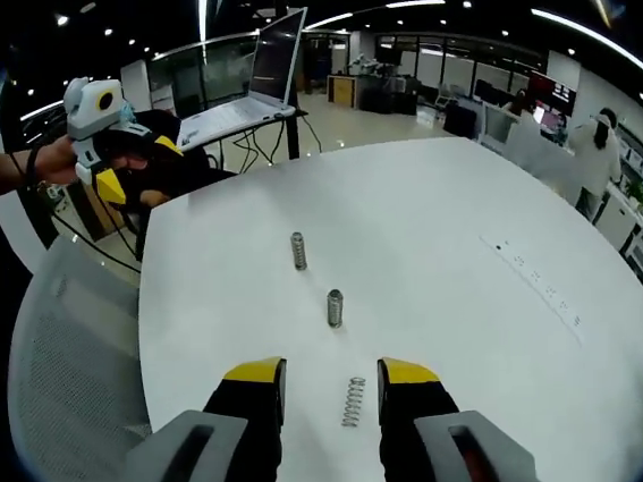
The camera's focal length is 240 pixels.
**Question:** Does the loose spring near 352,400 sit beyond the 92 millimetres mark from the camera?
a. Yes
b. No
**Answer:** a

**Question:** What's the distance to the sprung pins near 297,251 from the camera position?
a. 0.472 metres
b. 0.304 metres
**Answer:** b

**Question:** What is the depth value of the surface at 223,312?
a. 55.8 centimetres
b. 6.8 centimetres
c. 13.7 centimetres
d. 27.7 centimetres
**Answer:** d

